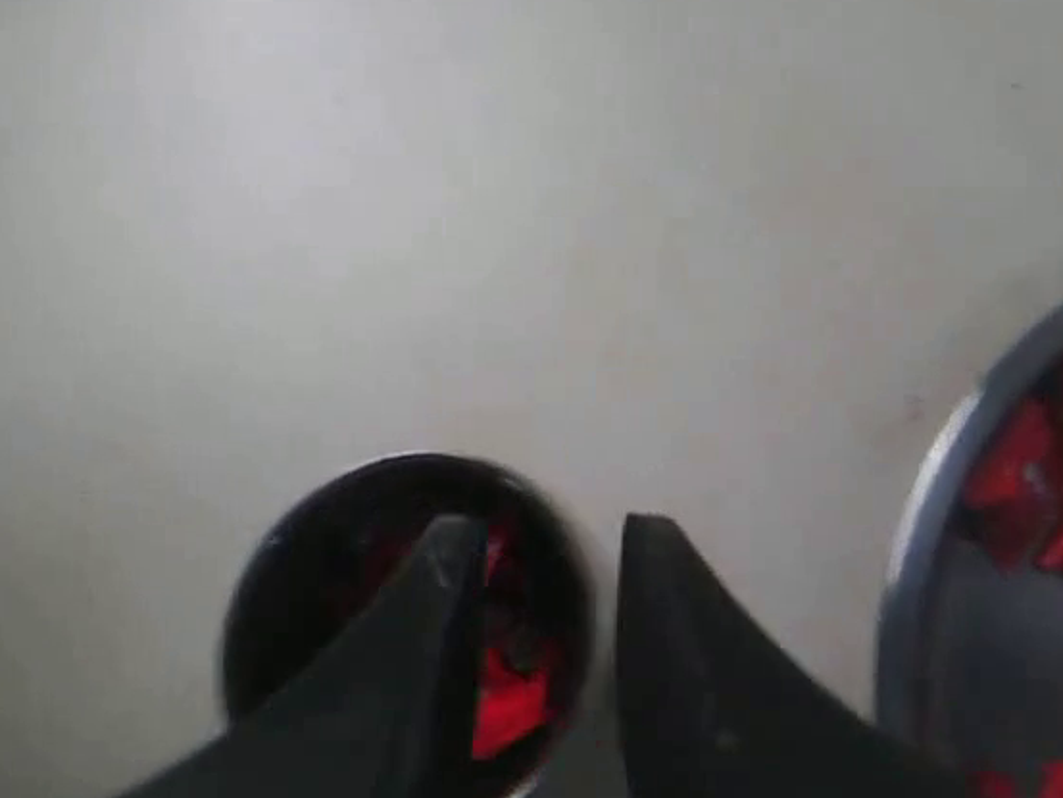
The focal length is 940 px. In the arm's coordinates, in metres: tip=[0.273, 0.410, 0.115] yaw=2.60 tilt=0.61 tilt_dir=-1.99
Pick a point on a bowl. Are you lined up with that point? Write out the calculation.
Bowl: pixel (912, 547)
Going straight down, the gripper lands at: (577, 580)
Gap right in the picture ≈ 0.072 m
Gap up in the picture ≈ 0.009 m
Picture right, in the arm's axes = (cos(yaw), sin(yaw)) = (cos(2.60), sin(2.60)) = (-0.857, 0.516)
Picture up, in the arm's axes = (-sin(yaw), cos(yaw)) = (-0.516, -0.857)
Move = gap right × picture right + gap up × picture up = 0.072 × (-0.857, 0.516) + 0.009 × (-0.516, -0.857) = (-0.066, 0.029) m
New position = tip + move = (0.273, 0.410) + (-0.066, 0.029) = (0.207, 0.439) m
Length of the move = √((-0.066)² + 0.029²) = 0.072 m
Lined up (within 0.02 m)? 0.072 ≥ 0.02, so no
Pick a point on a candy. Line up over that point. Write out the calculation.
Candy: pixel (512, 702)
Going straight down, the gripper lands at: (577, 580)
Gap right in the picture ≈ -0.013 m
Gap up in the picture ≈ -0.023 m
Picture right, in the arm's axes = (cos(yaw), sin(yaw)) = (cos(2.60), sin(2.60)) = (-0.857, 0.516)
Picture up, in the arm's axes = (-sin(yaw), cos(yaw)) = (-0.516, -0.857)
Move = gap right × picture right + gap up × picture up = -0.013 × (-0.857, 0.516) + (-0.023) × (-0.516, -0.857) = (0.023, 0.013) m
New position = tip + move = (0.273, 0.410) + (0.023, 0.013) = (0.296, 0.423) m
Length of the move = √(0.023² + 0.013²) = 0.026 m
Already lined up (within 0.02 m)? 0.026 ≥ 0.02, so no
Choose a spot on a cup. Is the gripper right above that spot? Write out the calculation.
Cup: pixel (260, 583)
Going straight down, the gripper lands at: (577, 580)
Gap right in the picture ≈ -0.056 m
Gap up in the picture ≈ -0.001 m
Picture right, in the arm's axes = (cos(yaw), sin(yaw)) = (cos(2.60), sin(2.60)) = (-0.857, 0.516)
Picture up, in the arm's axes = (-sin(yaw), cos(yaw)) = (-0.516, -0.857)
Move = gap right × picture right + gap up × picture up = -0.056 × (-0.857, 0.516) + (-0.001) × (-0.516, -0.857) = (0.049, -0.028) m
New position = tip + move = (0.273, 0.410) + (0.049, -0.028) = (0.322, 0.382) m
Length of the move = √(0.049² + (-0.028)²) = 0.056 m
Lined up (within 0.02 m)? 0.056 ≥ 0.02, so no
